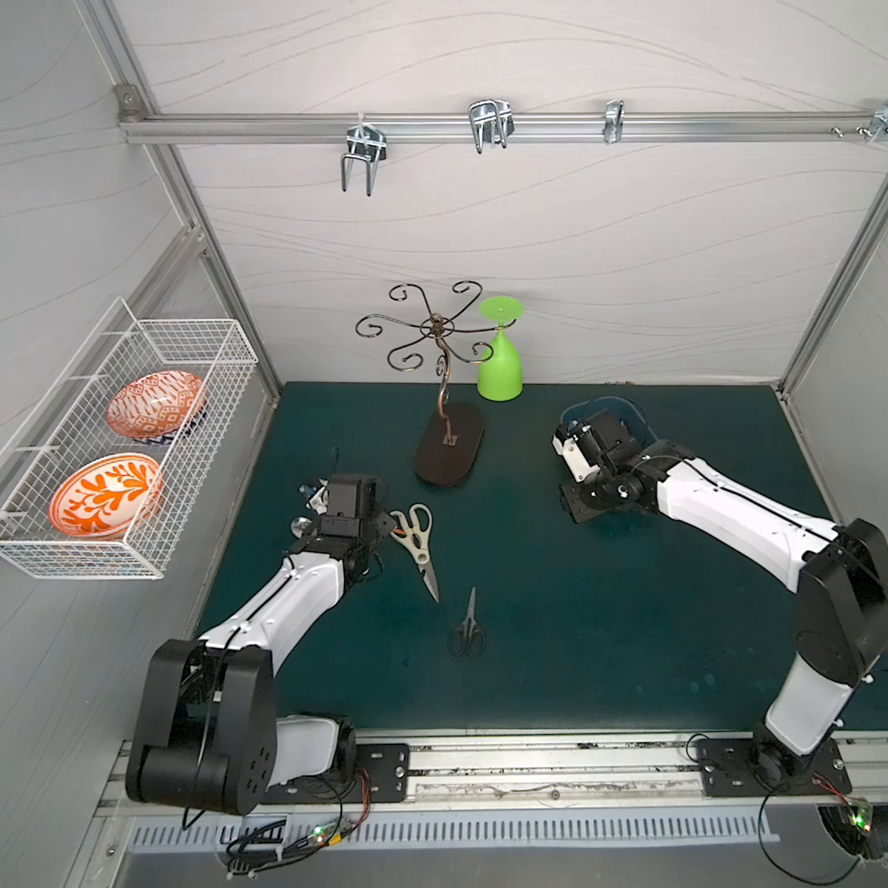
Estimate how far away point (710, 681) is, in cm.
83.4
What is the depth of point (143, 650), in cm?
82.2
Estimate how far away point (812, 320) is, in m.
1.131
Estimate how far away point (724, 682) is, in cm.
82.7
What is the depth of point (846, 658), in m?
0.473
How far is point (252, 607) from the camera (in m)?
0.515
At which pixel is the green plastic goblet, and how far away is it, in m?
(501, 366), 0.945 m
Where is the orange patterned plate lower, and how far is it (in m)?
(123, 490), 0.653 m
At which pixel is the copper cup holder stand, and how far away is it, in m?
(448, 451), 1.108 m
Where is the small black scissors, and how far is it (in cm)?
(466, 637), 87.2 cm
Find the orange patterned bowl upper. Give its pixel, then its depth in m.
(149, 406), 0.736 m
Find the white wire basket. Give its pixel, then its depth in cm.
(120, 446), 71.9 cm
